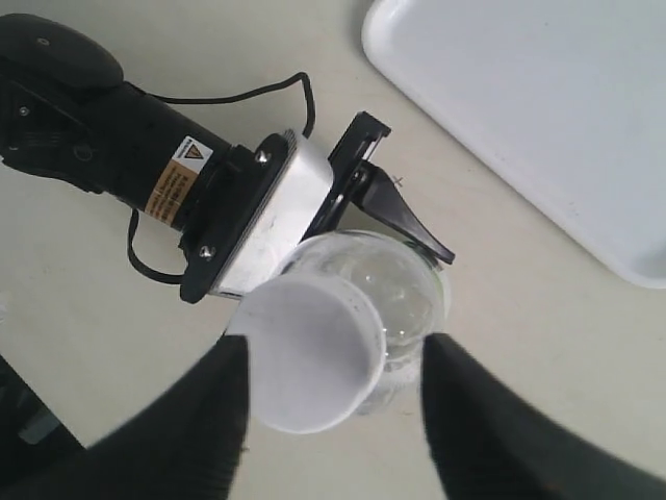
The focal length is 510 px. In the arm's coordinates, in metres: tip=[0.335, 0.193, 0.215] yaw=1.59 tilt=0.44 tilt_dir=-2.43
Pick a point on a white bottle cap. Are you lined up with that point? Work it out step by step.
White bottle cap: at (311, 354)
Spot straight below the gripper: (341, 371)
Error right in the image ~ -0.007 m
Error up in the image ~ 0.003 m
Image right, in the arm's axes = (cos(yaw), sin(yaw)) = (cos(1.59), sin(1.59)) = (-0.019, 1.000)
Image up, in the arm's axes = (-sin(yaw), cos(yaw)) = (-1.000, -0.019)
Move = error right * image right + error up * image up = -0.007 * (-0.019, 1.000) + 0.003 * (-1.000, -0.019) = (-0.003, -0.007) m
Goal = tip + move = (0.335, 0.193) + (-0.003, -0.007) = (0.332, 0.186) m
Distance to move = sqrt((-0.003)**2 + (-0.007)**2) = 0.008 m
Lined up (within 0.02 m)? 0.008 < 0.02, so yes
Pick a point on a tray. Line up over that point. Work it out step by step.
Tray: at (542, 115)
Spot straight below the gripper: (341, 371)
Error right in the image ~ 0.069 m
Error up in the image ~ 0.107 m
Image right, in the arm's axes = (cos(yaw), sin(yaw)) = (cos(1.59), sin(1.59)) = (-0.019, 1.000)
Image up, in the arm's axes = (-sin(yaw), cos(yaw)) = (-1.000, -0.019)
Move = error right * image right + error up * image up = 0.069 * (-0.019, 1.000) + 0.107 * (-1.000, -0.019) = (-0.108, 0.067) m
Goal = tip + move = (0.335, 0.193) + (-0.108, 0.067) = (0.227, 0.260) m
Distance to move = sqrt((-0.108)**2 + 0.067**2) = 0.127 m
Lined up before moving (within 0.02 m)? 0.127 >= 0.02, so no
